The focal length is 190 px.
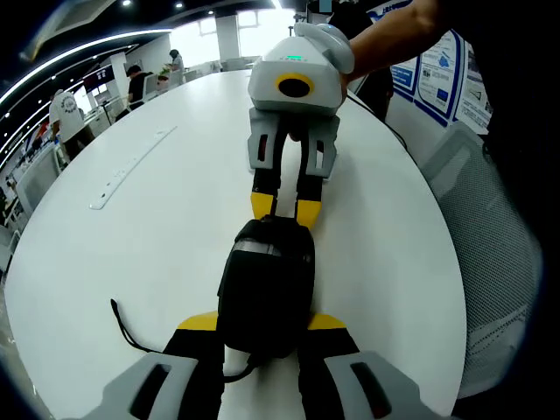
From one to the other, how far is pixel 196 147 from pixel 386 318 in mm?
384

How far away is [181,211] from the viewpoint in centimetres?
21.4

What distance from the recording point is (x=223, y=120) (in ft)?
1.284

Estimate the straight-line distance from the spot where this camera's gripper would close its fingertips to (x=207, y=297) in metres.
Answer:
0.071

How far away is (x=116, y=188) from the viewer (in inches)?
10.04

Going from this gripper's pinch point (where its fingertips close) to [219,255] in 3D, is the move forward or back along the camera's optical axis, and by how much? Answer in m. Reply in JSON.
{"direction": "forward", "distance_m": 0.063}

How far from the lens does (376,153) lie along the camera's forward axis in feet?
0.985

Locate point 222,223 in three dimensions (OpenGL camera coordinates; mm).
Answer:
(-53, -2, -202)

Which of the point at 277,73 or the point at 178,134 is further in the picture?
the point at 178,134

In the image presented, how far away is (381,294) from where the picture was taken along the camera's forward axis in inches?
5.85

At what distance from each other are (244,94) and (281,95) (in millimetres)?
578

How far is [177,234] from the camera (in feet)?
0.633

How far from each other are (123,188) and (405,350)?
17.83 inches

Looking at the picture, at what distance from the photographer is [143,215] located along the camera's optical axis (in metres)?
0.211

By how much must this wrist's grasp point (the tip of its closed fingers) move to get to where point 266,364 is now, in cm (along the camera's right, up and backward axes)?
(-0.7, -5.4, -0.1)

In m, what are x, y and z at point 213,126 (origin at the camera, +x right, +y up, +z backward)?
(-0.131, 0.218, -0.371)

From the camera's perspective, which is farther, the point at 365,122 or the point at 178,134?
the point at 365,122

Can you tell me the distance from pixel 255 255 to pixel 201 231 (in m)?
0.136

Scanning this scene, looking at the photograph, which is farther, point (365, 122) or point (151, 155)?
point (365, 122)

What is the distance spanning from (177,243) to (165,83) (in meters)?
4.011

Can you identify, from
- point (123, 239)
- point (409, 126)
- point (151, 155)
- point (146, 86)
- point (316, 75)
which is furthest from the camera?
point (146, 86)

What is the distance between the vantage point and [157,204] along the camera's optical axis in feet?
0.732

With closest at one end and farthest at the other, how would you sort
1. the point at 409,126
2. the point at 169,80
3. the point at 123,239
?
the point at 123,239, the point at 409,126, the point at 169,80

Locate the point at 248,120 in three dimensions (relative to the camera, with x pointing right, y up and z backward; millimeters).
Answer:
(-50, 235, -383)

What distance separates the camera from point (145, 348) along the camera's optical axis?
0.365ft

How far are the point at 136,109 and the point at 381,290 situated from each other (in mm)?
1227

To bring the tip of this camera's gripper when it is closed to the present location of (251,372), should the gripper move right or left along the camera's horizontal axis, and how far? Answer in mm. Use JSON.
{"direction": "left", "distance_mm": 19}
